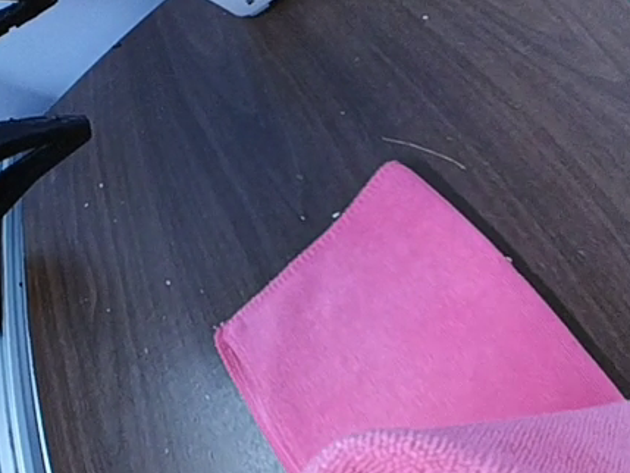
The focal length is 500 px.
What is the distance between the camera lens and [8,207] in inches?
7.70

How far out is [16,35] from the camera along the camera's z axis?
0.48 metres

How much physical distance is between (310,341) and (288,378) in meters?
0.02

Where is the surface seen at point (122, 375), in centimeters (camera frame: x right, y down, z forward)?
(-13.2, 9.5, 31.6)

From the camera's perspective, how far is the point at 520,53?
0.27 m

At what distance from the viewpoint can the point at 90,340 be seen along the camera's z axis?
344mm

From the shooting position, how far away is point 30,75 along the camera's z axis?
1.709 ft

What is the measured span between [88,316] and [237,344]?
0.507 ft

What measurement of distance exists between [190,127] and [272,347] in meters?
0.20

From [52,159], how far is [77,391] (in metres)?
0.21

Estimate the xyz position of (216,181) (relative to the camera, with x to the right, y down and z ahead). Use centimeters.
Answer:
(-6.8, -3.8, 34.1)

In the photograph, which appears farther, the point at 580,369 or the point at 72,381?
the point at 72,381

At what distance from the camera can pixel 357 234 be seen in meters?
0.27

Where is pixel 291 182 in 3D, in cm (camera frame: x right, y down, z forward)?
(-1.5, -3.3, 30.9)

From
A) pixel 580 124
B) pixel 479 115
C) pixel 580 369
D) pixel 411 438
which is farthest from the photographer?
pixel 479 115

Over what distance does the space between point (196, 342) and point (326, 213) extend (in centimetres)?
11.3

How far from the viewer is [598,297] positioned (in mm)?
204

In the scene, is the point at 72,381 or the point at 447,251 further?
the point at 72,381

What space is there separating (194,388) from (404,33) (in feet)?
0.87

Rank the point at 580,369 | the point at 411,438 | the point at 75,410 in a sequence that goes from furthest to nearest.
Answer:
the point at 75,410
the point at 580,369
the point at 411,438

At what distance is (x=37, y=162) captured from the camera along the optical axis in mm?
193

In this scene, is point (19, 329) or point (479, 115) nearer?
point (479, 115)

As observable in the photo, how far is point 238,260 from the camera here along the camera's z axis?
30.5 cm
